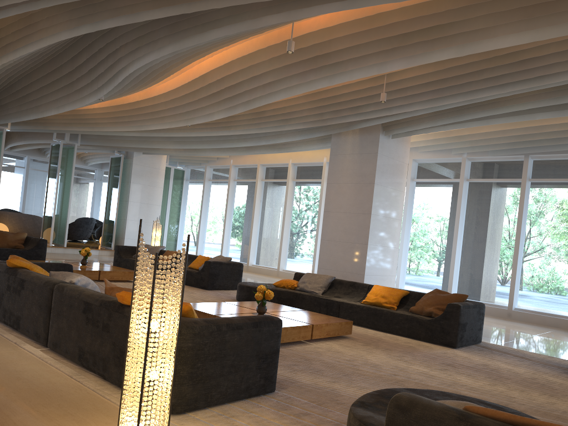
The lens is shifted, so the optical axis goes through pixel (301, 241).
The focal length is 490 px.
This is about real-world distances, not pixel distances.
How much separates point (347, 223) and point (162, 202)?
9.64m

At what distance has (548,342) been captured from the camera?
7.79 m

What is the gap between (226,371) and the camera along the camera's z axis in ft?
10.8

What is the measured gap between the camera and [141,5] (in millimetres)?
5618

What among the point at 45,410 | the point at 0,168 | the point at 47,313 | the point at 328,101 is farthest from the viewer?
the point at 0,168

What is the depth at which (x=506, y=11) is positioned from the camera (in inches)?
202

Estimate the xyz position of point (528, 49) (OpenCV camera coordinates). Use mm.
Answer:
(2848, -2397, 6149)

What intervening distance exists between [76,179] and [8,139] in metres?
4.47

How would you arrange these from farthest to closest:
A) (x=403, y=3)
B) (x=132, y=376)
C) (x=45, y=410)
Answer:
1. (x=403, y=3)
2. (x=45, y=410)
3. (x=132, y=376)

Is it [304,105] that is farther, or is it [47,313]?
[304,105]

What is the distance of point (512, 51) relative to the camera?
6.20 metres

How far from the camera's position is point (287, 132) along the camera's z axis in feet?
38.3

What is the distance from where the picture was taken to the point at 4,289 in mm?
4955

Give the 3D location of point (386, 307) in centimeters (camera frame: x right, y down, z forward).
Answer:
(127, 98, 732)

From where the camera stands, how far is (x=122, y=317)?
3437 mm

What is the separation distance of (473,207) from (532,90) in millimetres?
5024

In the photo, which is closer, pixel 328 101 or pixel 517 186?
pixel 328 101

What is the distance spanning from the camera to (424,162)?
12260 millimetres

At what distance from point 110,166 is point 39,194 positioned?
6.55 meters

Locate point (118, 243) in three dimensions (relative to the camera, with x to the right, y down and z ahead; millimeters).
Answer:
(-6161, 62, 16596)

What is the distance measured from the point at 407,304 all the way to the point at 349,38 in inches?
152

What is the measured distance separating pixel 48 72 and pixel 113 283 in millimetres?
4345

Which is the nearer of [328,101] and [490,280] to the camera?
[328,101]
